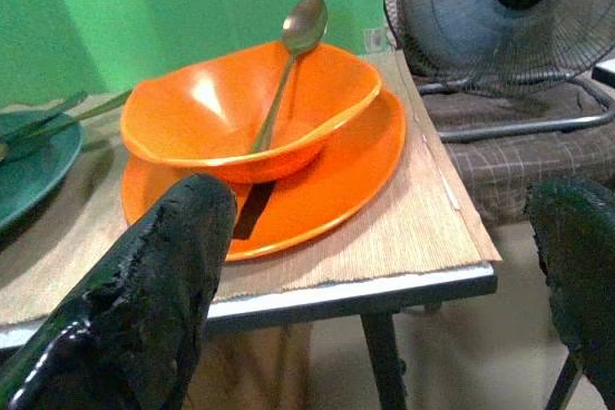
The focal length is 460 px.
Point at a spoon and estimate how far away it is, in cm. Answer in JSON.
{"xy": [304, 25], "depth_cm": 37.6}
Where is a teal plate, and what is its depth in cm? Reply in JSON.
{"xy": [25, 181], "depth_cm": 35.6}
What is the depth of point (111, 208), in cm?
32.1
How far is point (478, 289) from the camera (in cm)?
23.7
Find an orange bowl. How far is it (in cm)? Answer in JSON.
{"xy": [193, 117], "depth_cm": 36.4}
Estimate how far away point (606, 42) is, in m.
0.73
